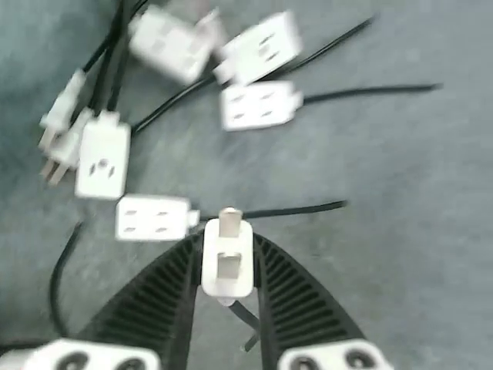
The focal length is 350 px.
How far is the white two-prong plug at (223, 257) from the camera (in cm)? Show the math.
True size ≈ 1.7 cm
Opposite edges: (202, 257), (253, 257)
Size in the image = 253 - 202 = 51 px
Distance from the camera = focal length * true size / size in the image = 350 * 1.7 / 51 = 11.7 cm
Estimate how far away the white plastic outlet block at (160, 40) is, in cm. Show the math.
True size ≈ 5.5 cm
Opposite edges: (132, 24), (205, 65)
Size in the image = sqrt((205 - 132)^2 + (65 - 24)^2) = 84 px
Distance from the camera = focal length * true size / size in the image = 350 * 5.5 / 84 = 22.9 cm
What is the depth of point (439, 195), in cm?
31.7
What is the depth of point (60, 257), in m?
0.258
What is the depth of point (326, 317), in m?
0.090
